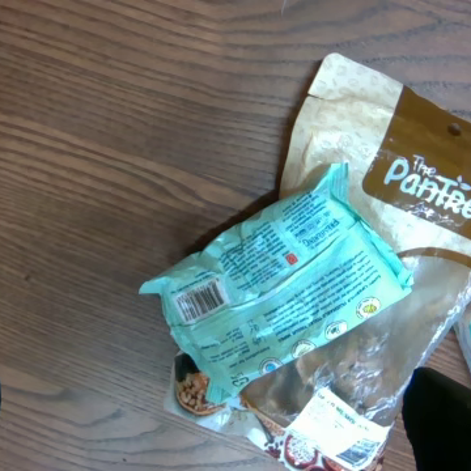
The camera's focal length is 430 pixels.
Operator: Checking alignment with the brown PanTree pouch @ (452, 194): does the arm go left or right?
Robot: Compared with the jaws, the brown PanTree pouch @ (452, 194) is off to the right.
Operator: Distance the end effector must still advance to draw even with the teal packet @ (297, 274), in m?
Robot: Ignoring sideways offset, the teal packet @ (297, 274) is ahead of the fingertips along the gripper's pointing direction by 0.114 meters.
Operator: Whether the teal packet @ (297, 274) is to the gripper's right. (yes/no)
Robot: Yes.
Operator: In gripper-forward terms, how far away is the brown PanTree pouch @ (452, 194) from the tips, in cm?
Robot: Only counting the approach direction, the brown PanTree pouch @ (452, 194) is forward of the fingertip plane by 12.4 centimeters.
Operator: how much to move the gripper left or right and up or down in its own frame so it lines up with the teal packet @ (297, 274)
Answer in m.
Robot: The alignment correction needed for the teal packet @ (297, 274) in the end effector's frame is 0.052 meters right and 0.039 meters down.
